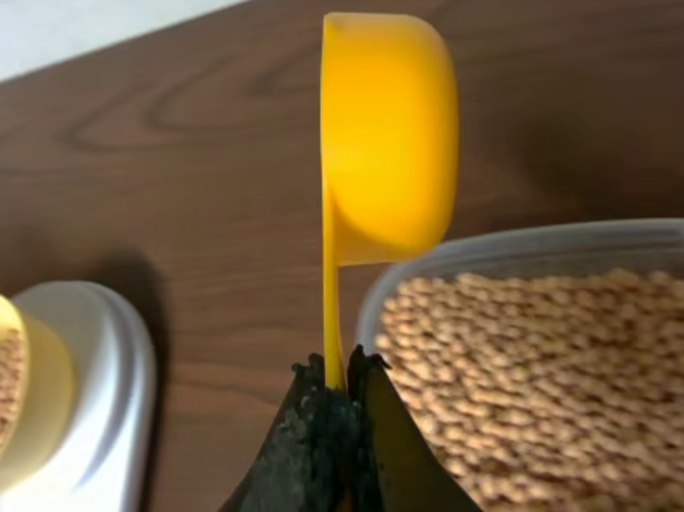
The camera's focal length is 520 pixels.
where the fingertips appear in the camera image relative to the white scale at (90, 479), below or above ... Above.
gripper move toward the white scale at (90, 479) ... 13.3 centimetres left / 18.2 centimetres down / 13.1 centimetres forward.
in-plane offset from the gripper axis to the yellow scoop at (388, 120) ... 1.2 centimetres right / 4.7 centimetres up.
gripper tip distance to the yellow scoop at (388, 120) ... 5.6 centimetres.
